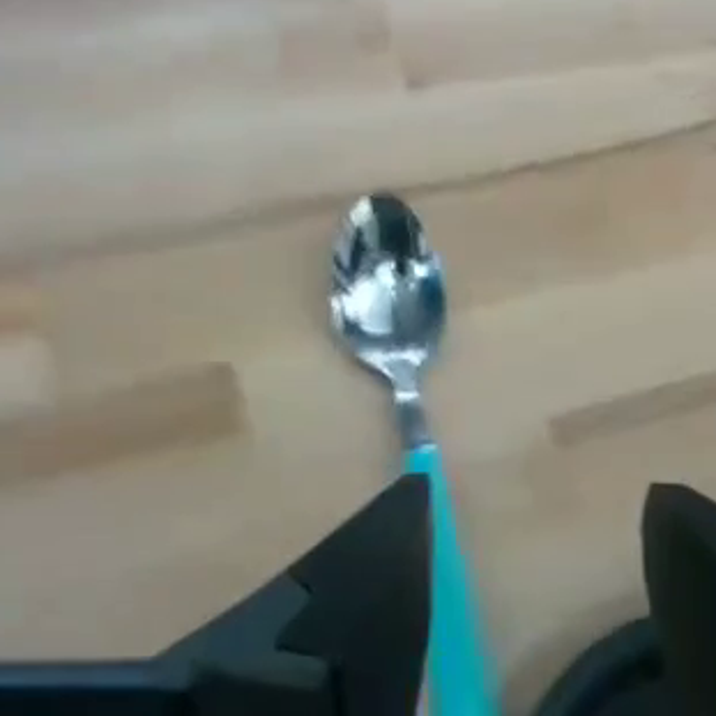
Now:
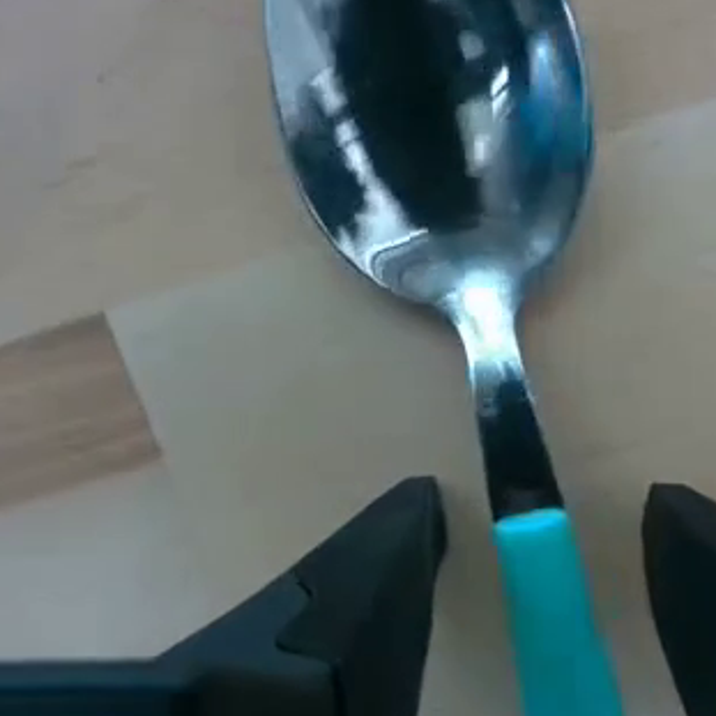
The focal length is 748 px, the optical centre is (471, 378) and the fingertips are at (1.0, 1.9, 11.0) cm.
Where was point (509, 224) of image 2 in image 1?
[413, 337]
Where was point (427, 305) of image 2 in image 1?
[378, 369]
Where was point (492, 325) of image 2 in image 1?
[407, 378]
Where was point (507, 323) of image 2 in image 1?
[414, 378]
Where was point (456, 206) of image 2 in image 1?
[392, 328]
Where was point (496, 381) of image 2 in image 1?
[408, 395]
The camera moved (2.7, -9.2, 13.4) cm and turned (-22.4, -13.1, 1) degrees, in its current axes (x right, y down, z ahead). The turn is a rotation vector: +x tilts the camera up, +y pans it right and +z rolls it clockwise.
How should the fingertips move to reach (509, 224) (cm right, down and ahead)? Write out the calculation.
In image 1: (413, 337)
Lens distortion: small
Corrected for the turn = (413, 337) rotated by (22.4, 13.1, -1) degrees = (587, 17)
Shift in y = 17 - 224 = -207 px
Pixels from centre = 17 - 378 = -361 px
Depth = (focal length * move down - pixels from centre * move ahead) / shift = (748 * (-9.2) - (-361) * 13.4) / (-207) = (-6881.6 - (-4837.4)) / (-207) = -2044.2 / (-207) = 9.9 cm
Right of the camera = (x - centre x) * depth / focal length = (509 - 471) * 9.9 / 748 = 0.5 cm
Down from the camera = (y - centre y) * depth / focal length = (224 - 378) * 9.9 / 748 = -2.0 cm
From the fingertips = (right, down, depth) - fingertips = (0.5, -2.0, 9.9) - (1.0, 1.9, 11.0) = (-0.5, -3.9, -1.1) cm
Between the fingers? no
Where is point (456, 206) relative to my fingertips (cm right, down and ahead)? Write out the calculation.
In image 1: (392, 328)
Lens distortion: small
Corrected for the turn = (392, 328) rotated by (22.4, 13.1, -1) degrees = (563, 8)
Shift in y = 8 - 206 = -198 px
Pixels from centre = 8 - 378 = -370 px
Depth = (focal length * move down - pixels from centre * move ahead) / shift = (748 * (-9.2) - (-370) * 13.4) / (-198) = (-6881.6 - (-4958)) / (-198) = -1923.6 / (-198) = 9.7 cm
Right of the camera = (x - centre x) * depth / focal length = (456 - 471) * 9.7 / 748 = -0.2 cm
Down from the camera = (y - centre y) * depth / focal length = (206 - 378) * 9.7 / 748 = -2.2 cm
From the fingertips = (right, down, depth) - fingertips = (-0.2, -2.2, 9.7) - (1.0, 1.9, 11.0) = (-1.2, -4.1, -1.3) cm
Between the fingers? no
